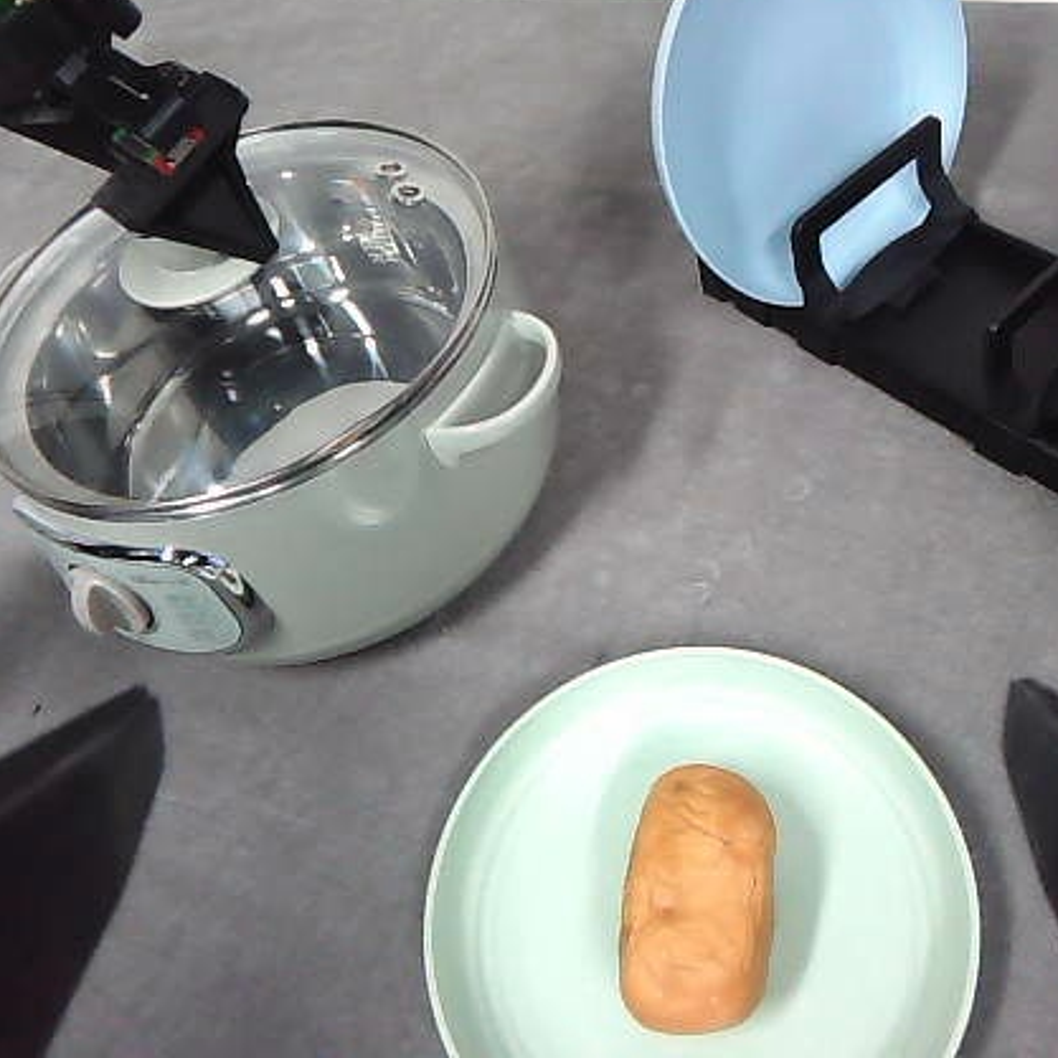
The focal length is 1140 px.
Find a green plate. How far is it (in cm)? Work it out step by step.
Pixel: (874, 967)
Opposite edges: (437, 852), (965, 852)
Apparent span = 965 - 437 = 528 px
Physical span: about 19.6 cm
Distance = focal length * physical span / apparent span = 1140 * 19.6 / 528 = 42.3 cm
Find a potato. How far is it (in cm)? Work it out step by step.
Pixel: (698, 891)
Opposite edges: (626, 893), (772, 906)
Apparent span = sqrt((772 - 626)^2 + (906 - 893)^2) = 147 px
Physical span: about 5.0 cm
Distance = focal length * physical span / apparent span = 1140 * 5.0 / 147 = 38.8 cm
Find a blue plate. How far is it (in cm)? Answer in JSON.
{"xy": [818, 31], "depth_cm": 57.5}
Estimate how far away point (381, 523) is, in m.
0.465
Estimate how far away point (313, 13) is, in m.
0.936
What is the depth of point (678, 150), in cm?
53.8
